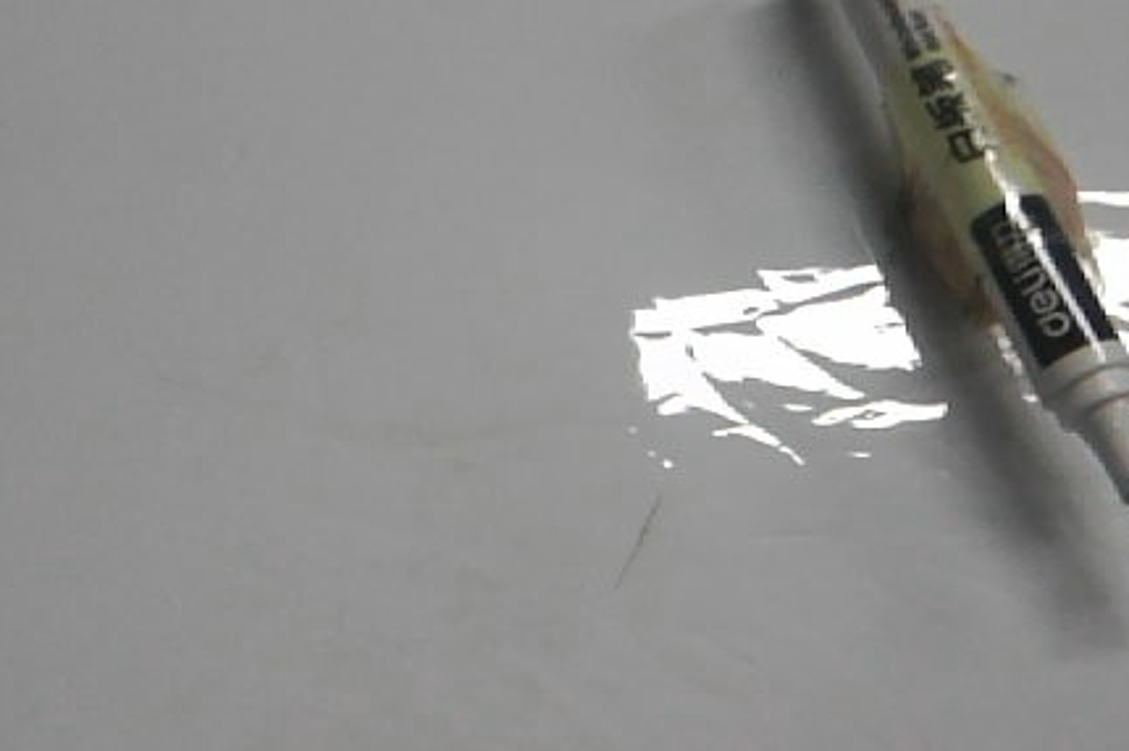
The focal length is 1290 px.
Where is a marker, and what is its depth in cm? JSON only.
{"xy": [999, 219], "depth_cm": 20.9}
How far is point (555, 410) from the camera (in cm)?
22.5
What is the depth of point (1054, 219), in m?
0.209
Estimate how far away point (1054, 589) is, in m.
0.211
